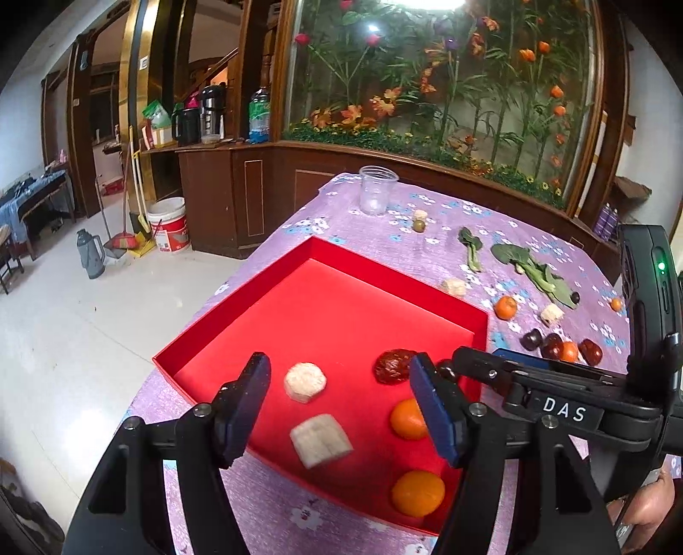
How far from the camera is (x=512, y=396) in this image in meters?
0.094

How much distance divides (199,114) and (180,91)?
1.816 feet

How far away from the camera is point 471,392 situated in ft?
0.648

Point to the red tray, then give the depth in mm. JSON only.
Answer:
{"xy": [239, 299], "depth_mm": 235}

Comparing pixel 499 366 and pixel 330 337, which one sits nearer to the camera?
pixel 499 366

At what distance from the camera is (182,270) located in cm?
147.8

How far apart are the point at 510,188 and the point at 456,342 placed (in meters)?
1.354

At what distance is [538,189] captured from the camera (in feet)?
3.659

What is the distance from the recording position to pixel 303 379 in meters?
0.189

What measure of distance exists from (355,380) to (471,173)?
1.373 meters

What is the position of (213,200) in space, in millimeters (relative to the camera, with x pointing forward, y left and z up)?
(1375, 759, 524)

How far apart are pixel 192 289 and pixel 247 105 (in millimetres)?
1119

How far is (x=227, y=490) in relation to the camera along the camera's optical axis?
0.128 m

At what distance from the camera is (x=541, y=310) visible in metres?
0.329

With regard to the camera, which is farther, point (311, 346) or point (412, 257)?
point (412, 257)

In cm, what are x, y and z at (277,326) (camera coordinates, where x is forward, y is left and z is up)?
(24.6, 6.1, -3.7)

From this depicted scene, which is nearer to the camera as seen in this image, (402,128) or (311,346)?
(311,346)

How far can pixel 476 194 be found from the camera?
1203 millimetres
